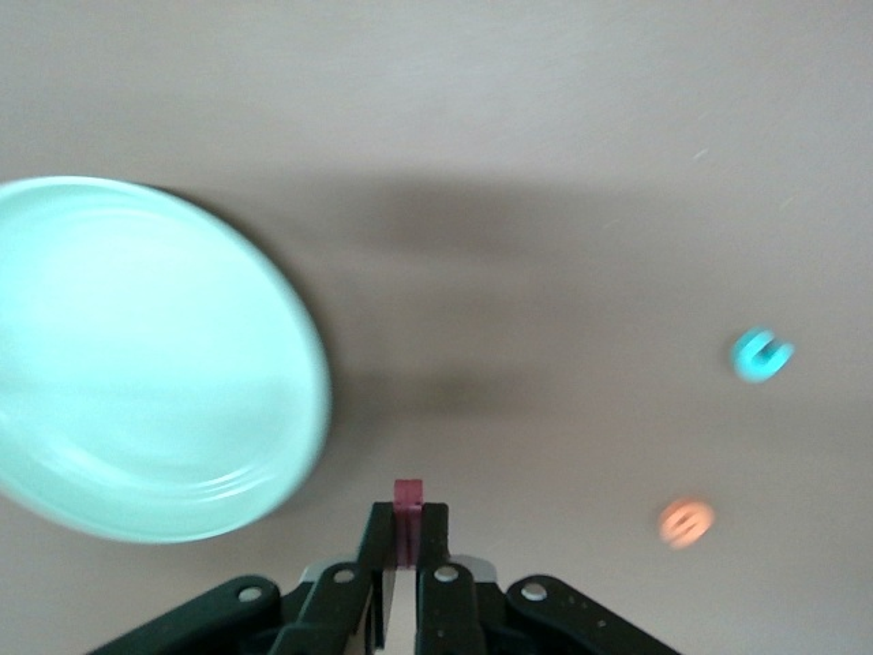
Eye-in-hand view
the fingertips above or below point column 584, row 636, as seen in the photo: Above.
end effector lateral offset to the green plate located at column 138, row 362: Left: 15 cm.
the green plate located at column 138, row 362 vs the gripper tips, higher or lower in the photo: Higher.
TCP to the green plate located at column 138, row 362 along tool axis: 12 cm.
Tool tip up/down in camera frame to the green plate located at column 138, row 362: Up.
